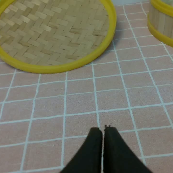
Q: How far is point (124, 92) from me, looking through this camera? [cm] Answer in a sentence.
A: Looking through the camera, point (124, 92) is about 33.6cm away.
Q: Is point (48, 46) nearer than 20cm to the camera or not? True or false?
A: False.
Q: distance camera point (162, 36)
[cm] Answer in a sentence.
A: In camera coordinates, point (162, 36) has a depth of 42.2cm.
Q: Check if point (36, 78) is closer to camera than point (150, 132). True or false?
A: False.
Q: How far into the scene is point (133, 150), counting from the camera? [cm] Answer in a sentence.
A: The estimated depth of point (133, 150) from the camera is 25.9cm.
